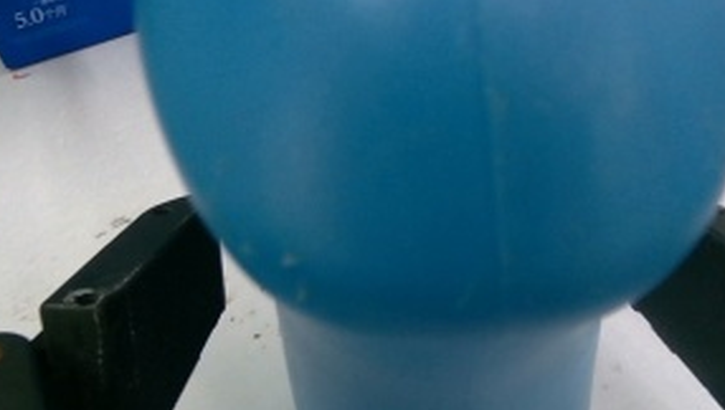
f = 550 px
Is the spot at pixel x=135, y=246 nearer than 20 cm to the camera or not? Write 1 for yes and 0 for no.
1
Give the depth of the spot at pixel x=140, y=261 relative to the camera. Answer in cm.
around 7.5 cm
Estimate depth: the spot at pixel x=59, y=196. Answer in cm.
around 26.8 cm
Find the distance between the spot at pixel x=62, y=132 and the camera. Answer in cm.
around 30.7 cm
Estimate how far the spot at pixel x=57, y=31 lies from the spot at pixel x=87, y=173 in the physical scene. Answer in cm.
around 15.1 cm
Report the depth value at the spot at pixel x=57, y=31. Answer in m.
around 0.369 m
